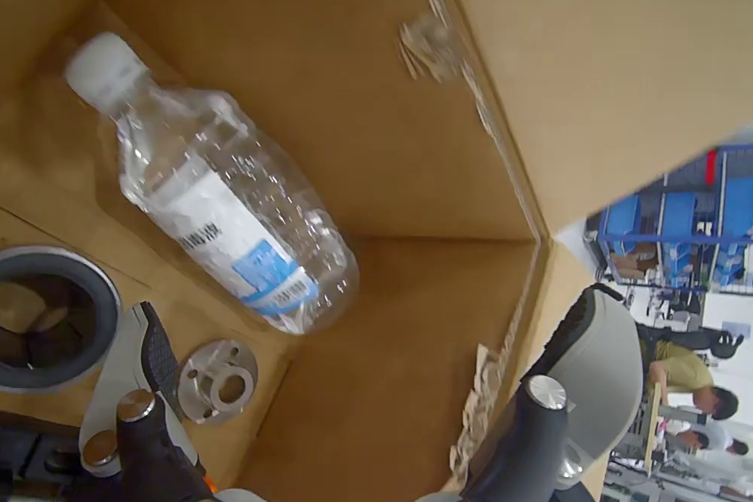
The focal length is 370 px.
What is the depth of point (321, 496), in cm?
21.2
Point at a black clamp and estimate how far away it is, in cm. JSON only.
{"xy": [7, 475], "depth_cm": 16.3}
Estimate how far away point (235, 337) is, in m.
0.251
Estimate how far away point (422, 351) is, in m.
0.213
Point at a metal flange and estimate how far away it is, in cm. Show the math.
Position in the image: (217, 382)
Edges: (217, 340), (217, 423)
Size in the image = 423 - 340 = 83 px
Real size ≈ 5.2 cm
Depth = focal length × real size / size in the image = 370 × 5.2 / 83 = 23.2 cm
